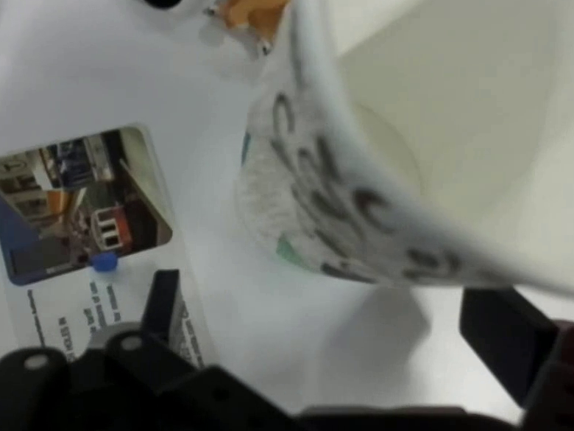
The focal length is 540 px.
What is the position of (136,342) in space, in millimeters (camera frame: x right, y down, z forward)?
(-30, 25, 105)

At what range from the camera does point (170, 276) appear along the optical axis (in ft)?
0.47

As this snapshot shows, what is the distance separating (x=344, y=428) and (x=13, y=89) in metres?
0.14

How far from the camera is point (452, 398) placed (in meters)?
0.17

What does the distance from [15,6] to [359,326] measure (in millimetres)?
150

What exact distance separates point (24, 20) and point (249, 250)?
0.341ft

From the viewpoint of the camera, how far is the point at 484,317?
0.15 metres

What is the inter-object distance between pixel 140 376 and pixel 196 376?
0.01m

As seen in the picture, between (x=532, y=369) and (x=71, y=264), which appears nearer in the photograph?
(x=532, y=369)

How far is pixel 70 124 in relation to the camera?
0.531 ft

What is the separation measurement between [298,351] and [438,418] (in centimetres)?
7.4

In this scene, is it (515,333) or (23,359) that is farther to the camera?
(515,333)

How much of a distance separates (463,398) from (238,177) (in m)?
0.10

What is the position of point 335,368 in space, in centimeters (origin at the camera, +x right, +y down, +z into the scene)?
(1.4, 4.6, 16.4)

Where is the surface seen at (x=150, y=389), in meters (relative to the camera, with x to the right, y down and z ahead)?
(-0.024, 0.031, 0.093)

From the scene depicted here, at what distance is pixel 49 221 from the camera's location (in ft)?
0.50

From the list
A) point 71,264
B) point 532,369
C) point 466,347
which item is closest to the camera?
point 532,369

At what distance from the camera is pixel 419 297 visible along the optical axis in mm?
175

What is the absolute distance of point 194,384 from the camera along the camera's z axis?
0.09 metres

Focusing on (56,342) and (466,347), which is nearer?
(56,342)

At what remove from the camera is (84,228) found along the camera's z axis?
6.13 inches

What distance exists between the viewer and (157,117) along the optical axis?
168 mm

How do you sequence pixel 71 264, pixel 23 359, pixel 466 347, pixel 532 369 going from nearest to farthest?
pixel 23 359
pixel 532 369
pixel 71 264
pixel 466 347
